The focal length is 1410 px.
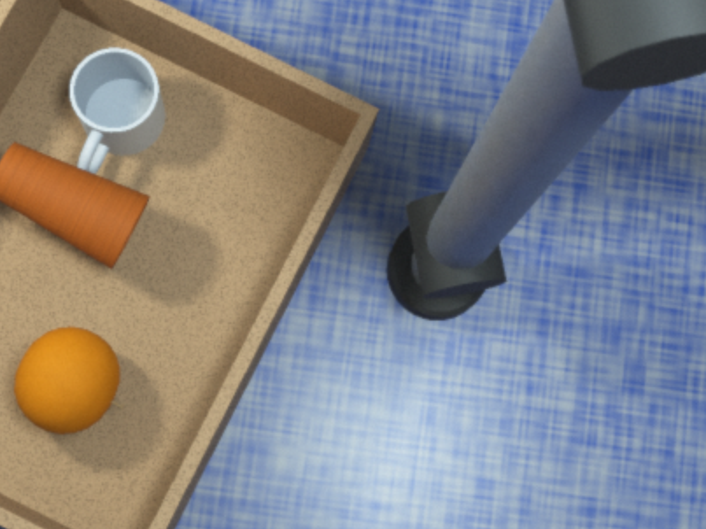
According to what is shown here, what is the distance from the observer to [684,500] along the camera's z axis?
3.870ft

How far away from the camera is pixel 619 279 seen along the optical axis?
3.960ft

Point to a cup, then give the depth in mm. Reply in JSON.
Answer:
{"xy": [69, 202], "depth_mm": 1093}

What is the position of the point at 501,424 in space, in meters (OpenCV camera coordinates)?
(0.124, 0.133, 1.181)

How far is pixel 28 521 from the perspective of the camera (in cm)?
103.4

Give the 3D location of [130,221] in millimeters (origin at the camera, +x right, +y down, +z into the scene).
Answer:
(-171, -33, 1096)

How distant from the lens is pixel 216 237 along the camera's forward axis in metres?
1.190

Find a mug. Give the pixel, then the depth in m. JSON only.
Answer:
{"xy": [116, 102], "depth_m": 1.199}

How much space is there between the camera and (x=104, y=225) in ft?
3.591

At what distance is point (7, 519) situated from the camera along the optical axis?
1030 millimetres

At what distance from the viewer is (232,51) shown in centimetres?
109.6

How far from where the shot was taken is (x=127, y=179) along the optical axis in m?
1.193
